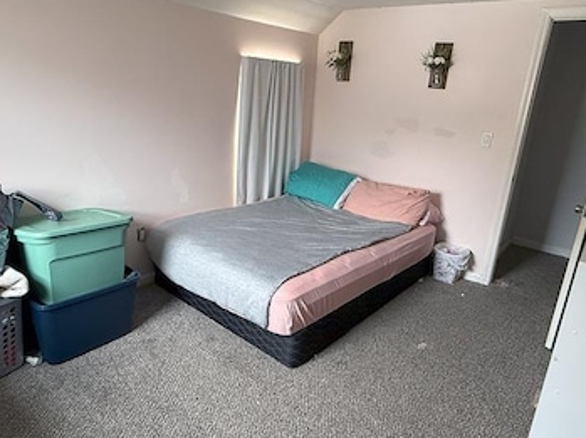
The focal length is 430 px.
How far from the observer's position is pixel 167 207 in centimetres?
303

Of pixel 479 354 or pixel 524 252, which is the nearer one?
pixel 479 354

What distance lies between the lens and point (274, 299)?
216 centimetres

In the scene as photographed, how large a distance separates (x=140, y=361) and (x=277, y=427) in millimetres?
816

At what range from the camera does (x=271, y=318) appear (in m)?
2.16

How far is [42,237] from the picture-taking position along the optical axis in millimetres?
1953

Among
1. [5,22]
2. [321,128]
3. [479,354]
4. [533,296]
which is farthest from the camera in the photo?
[321,128]

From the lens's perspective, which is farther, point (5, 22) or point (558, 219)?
point (558, 219)

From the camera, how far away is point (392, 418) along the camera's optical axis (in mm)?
1953

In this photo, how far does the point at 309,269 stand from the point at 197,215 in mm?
1112

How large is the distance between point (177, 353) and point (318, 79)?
109 inches

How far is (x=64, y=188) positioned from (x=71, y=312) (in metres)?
0.75

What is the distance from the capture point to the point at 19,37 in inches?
81.7

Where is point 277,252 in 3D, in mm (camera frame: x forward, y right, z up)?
(2598, -98, -202)

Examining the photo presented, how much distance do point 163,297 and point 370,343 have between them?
1378 mm

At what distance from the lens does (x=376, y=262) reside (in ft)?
8.81

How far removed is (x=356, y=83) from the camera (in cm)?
373

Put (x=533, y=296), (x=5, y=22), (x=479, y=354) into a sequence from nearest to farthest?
(x=5, y=22)
(x=479, y=354)
(x=533, y=296)

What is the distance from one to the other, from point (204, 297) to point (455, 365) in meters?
1.46

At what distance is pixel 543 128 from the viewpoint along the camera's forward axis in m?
4.08

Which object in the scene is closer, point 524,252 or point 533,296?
point 533,296

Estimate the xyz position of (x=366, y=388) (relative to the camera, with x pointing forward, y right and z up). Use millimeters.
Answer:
(2133, 358, -832)

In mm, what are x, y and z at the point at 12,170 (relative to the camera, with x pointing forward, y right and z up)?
(2188, -1483, 258)
